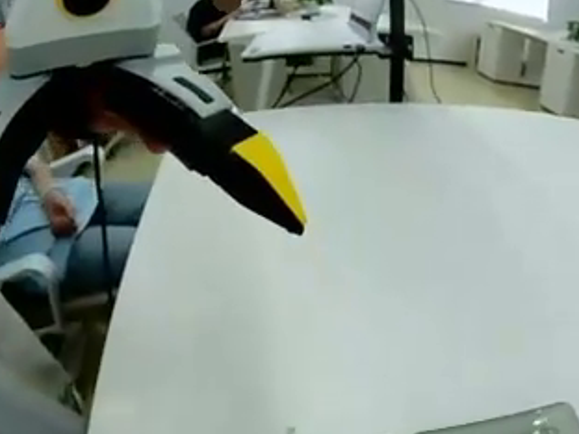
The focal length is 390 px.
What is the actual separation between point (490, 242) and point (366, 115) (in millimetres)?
361

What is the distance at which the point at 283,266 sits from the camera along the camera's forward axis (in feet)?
1.115

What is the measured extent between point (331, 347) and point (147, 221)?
262 mm

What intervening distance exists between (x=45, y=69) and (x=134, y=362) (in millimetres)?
211

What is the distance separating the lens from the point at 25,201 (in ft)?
2.623

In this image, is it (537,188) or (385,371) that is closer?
(385,371)

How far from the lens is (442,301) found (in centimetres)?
29.2

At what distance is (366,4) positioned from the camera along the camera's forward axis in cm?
78.2

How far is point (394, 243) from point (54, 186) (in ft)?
2.788

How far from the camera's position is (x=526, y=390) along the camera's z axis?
0.217 metres

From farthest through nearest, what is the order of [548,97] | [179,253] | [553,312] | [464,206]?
[548,97]
[464,206]
[179,253]
[553,312]

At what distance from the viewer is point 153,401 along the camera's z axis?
0.765 feet

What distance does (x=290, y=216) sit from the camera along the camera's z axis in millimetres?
167

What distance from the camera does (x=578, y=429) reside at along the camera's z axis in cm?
15.8

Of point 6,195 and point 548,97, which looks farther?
point 548,97

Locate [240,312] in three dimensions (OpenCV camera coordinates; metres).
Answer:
(-0.038, 0.074, 0.297)

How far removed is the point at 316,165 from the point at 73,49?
1.196ft

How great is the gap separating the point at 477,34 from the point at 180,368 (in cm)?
525.8

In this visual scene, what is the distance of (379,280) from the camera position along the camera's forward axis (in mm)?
316

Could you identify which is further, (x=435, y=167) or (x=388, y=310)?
(x=435, y=167)

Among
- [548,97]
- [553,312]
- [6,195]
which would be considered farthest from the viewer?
[548,97]

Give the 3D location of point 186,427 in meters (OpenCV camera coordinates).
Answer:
(-0.067, 0.130, 0.216)

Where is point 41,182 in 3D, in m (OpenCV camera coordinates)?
(-0.617, -0.122, 0.856)
